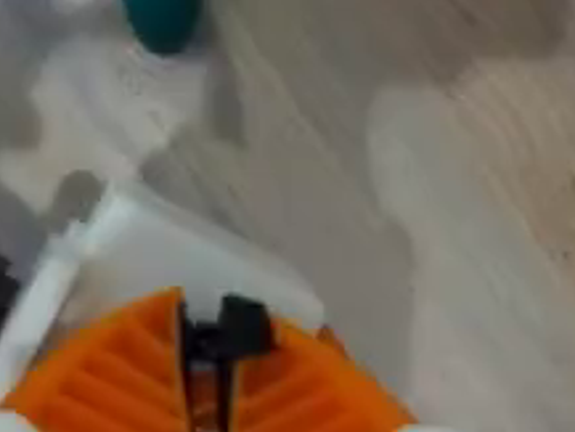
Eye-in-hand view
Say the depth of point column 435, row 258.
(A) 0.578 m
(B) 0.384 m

B

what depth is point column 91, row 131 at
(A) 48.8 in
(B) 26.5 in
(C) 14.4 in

C

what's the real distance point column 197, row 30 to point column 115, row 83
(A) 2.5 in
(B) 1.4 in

B

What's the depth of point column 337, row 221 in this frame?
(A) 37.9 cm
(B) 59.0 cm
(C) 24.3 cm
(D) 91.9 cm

A

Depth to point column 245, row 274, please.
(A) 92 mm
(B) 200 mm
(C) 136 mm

B

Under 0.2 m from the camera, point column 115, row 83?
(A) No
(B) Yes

A

